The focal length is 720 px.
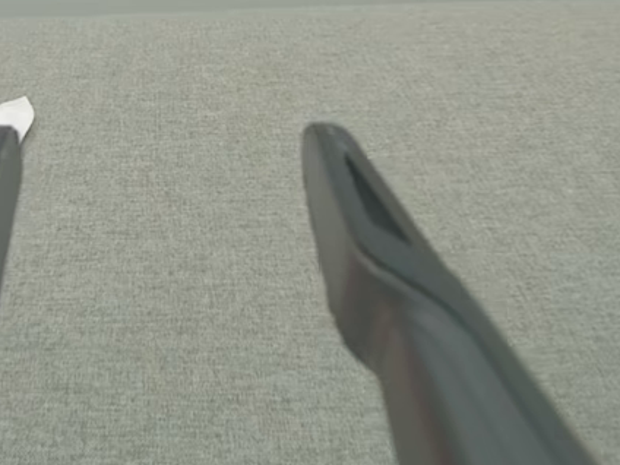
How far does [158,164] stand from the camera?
317 millimetres

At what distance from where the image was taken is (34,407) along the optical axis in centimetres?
23.5

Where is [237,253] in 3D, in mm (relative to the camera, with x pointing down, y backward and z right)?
(8, -287, -28)

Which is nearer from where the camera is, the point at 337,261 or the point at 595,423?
the point at 337,261

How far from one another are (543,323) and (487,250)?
0.112ft

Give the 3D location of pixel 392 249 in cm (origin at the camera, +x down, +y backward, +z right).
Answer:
(0.2, -8.6, 0.9)

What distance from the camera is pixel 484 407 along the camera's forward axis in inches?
2.85

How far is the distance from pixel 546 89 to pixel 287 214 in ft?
0.537

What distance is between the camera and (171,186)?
30.8cm

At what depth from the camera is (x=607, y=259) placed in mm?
306

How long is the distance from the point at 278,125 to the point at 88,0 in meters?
0.413

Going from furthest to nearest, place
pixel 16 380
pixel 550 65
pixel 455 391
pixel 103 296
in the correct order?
pixel 550 65 > pixel 103 296 > pixel 16 380 > pixel 455 391

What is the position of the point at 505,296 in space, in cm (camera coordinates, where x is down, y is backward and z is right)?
(2.1, -28.8, 6.8)

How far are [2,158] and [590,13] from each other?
455 millimetres

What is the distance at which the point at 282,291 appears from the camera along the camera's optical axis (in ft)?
0.910

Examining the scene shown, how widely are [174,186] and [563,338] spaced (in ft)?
0.504

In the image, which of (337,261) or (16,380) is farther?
(16,380)

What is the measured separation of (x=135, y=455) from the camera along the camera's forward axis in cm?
23.0

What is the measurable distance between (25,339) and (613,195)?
243 mm

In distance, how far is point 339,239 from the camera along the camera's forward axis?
0.091m

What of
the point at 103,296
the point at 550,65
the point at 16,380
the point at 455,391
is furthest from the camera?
the point at 550,65

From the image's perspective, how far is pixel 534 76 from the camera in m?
0.395

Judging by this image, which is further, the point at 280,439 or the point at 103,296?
the point at 103,296
